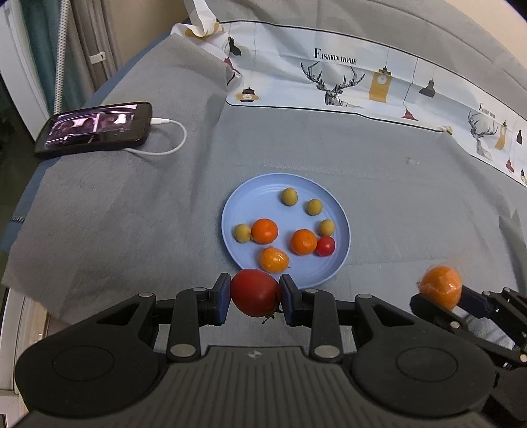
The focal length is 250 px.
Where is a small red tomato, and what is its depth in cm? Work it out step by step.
Position in the image: (325, 246)
Edge pixels: (322, 256), (329, 236)
Span in pixels = sqrt((329 - 322)^2 + (256 - 236)^2) = 21 px
True span: about 3.1 cm
Depth = focal length * true span / span in pixels = 250 * 3.1 / 21 = 36.9 cm
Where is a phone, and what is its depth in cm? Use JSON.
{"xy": [95, 129], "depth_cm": 23.3}
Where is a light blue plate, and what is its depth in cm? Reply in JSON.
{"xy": [329, 270], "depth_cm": 34.2}
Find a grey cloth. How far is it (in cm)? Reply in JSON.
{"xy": [131, 214], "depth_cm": 23.5}
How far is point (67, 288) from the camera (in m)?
0.164
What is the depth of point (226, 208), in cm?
36.3
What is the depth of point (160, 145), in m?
0.275
